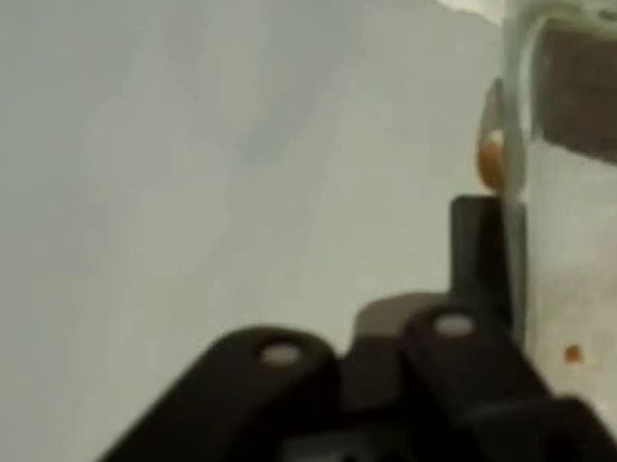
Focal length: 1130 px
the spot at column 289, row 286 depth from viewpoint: 2.0m
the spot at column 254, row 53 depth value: 1.9m
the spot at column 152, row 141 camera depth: 2.0m
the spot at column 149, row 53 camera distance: 2.0m
